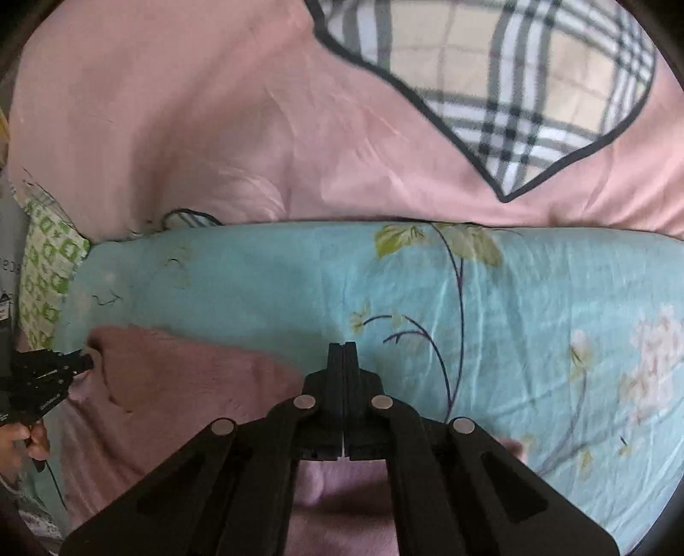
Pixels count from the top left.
How far back from the lens is point (255, 277)? Use a full sentence.
=> The range from the camera to point (255, 277) is 15.8cm.
Tell me the distance from the viewpoint to point (365, 82). Use a full sentence.
=> The z-distance from the camera to point (365, 82) is 9.0cm.
I'd like the distance from the camera to point (419, 394). Use a full sentence.
=> The camera sees point (419, 394) at a depth of 11.1cm.
What's the depth to point (516, 396)? Use a full sentence.
=> Point (516, 396) sits 9.3cm from the camera.
For this image, determine the depth of point (405, 447). Use a full sentence.
=> From the viewpoint of this photo, point (405, 447) is 5.9cm away.
